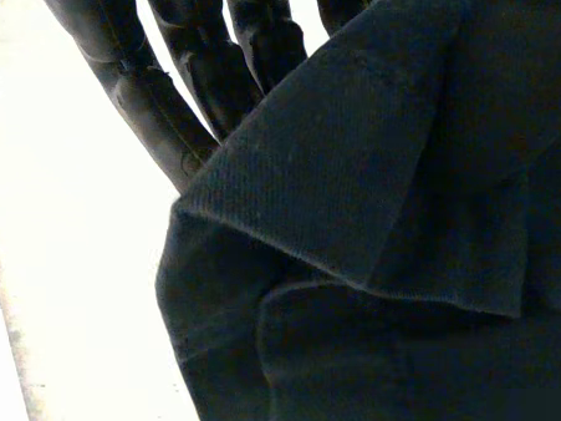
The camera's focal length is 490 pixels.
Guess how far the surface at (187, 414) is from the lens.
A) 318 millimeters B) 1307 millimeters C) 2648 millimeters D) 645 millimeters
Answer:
D) 645 millimeters
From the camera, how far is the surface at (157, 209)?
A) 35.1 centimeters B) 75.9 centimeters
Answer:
B) 75.9 centimeters
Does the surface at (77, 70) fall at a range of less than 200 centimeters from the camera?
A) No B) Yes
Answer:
B) Yes
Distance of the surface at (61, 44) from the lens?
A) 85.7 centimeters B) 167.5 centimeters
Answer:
A) 85.7 centimeters
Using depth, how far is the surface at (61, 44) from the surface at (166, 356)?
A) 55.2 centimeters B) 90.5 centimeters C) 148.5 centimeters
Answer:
A) 55.2 centimeters
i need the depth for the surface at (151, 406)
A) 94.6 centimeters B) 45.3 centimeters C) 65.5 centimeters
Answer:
C) 65.5 centimeters
